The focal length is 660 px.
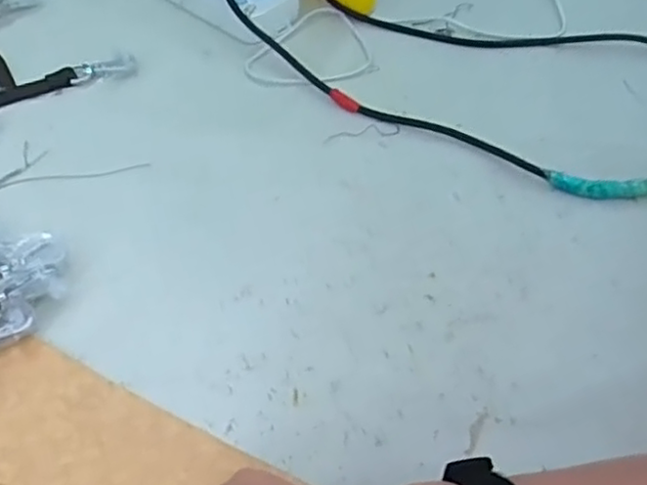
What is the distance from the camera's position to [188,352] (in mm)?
403

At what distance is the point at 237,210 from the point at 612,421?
274mm

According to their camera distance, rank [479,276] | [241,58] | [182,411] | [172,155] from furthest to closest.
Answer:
[241,58] → [172,155] → [479,276] → [182,411]

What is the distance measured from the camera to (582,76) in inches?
22.55

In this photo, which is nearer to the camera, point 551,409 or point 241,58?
point 551,409

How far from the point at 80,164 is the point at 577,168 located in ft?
1.260

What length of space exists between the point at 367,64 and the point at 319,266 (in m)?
0.219

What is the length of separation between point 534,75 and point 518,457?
0.344m

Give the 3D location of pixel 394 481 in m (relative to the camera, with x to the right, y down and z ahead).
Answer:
(0.038, 0.126, 0.357)

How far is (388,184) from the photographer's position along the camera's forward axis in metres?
0.493

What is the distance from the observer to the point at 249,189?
489 mm

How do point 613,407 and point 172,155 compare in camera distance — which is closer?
point 613,407

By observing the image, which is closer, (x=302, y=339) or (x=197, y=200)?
(x=302, y=339)

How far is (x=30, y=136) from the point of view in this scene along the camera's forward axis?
50.6 cm

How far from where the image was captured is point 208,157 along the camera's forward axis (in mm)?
506

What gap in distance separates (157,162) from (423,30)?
0.928 feet

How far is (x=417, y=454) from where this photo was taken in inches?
14.46

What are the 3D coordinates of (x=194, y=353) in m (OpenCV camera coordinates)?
(-0.077, 0.066, 0.403)

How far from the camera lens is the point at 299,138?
518mm

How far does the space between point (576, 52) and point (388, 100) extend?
0.191 meters

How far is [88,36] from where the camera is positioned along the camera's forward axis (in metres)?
0.578

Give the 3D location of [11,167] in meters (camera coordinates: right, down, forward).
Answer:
(-0.228, -0.055, 0.488)

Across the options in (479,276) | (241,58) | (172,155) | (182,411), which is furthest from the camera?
(241,58)
